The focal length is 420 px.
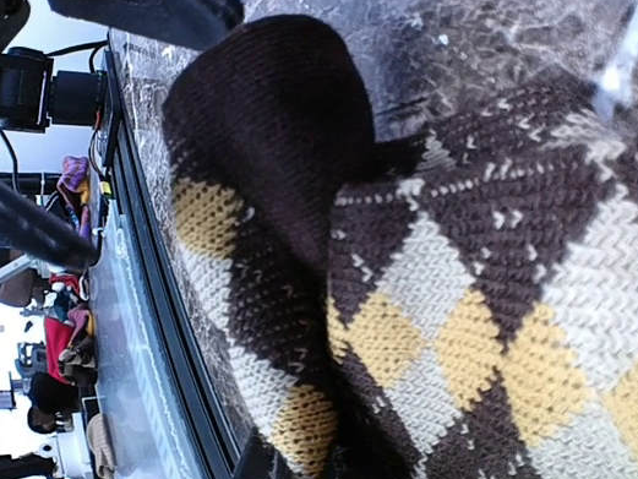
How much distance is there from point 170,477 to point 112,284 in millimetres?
210

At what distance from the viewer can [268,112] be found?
6.3 cm

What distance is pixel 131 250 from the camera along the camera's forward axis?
287 millimetres

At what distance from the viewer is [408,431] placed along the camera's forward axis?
63 millimetres

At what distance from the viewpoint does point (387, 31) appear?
8.3 centimetres

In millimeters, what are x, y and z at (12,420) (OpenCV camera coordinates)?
(-2413, 1449, 2489)

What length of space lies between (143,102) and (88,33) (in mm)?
416

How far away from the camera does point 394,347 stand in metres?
0.063

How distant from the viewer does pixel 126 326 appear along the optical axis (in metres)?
0.310

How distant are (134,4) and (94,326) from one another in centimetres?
55.8

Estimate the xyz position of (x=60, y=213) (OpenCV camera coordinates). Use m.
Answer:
(-0.401, -0.040, 0.567)

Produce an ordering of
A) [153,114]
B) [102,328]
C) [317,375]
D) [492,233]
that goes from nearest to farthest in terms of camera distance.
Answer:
[492,233] → [317,375] → [153,114] → [102,328]

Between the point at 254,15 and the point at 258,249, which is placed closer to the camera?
the point at 258,249

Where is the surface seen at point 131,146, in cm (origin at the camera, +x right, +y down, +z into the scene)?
(-14.6, -7.3, 30.0)

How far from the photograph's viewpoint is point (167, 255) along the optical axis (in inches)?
8.47

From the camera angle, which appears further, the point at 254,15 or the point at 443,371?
the point at 254,15

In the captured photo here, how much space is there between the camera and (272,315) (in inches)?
2.84

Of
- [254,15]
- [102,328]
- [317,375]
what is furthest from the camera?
[102,328]

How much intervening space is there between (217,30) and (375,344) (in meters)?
0.065

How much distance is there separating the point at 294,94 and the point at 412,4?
0.038 meters

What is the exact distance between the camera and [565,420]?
42 millimetres

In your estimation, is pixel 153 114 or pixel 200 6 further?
pixel 153 114
